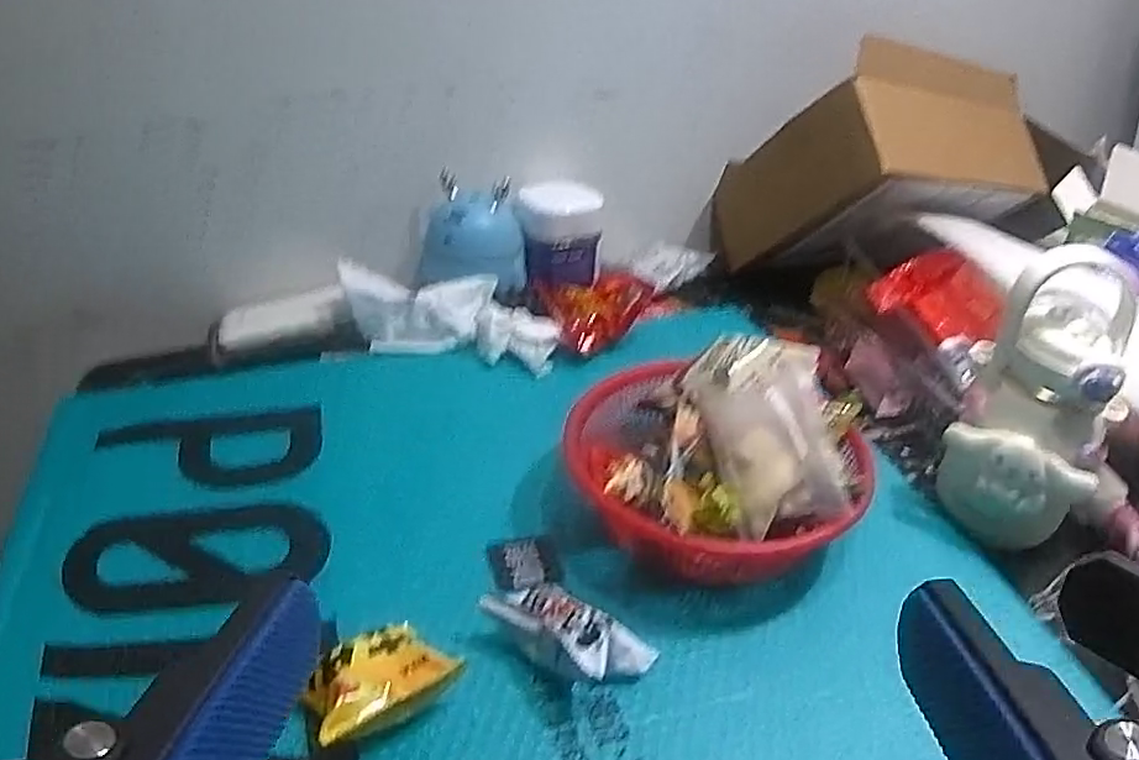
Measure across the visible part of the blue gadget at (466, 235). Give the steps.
True size: about 8.3 cm
Edges: (424, 228), (524, 245)
Size in pixels = sqrt((524 - 424)^2 + (245 - 228)^2) = 101 px
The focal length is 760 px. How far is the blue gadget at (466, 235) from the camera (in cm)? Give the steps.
Distance = focal length * true size / size in pixels = 760 * 8.3 / 101 = 62.5 cm
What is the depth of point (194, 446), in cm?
46.6
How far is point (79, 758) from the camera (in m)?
0.062
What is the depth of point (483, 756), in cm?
30.7
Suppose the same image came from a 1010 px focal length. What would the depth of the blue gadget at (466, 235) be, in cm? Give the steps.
Distance = focal length * true size / size in pixels = 1010 * 8.3 / 101 = 83.0 cm
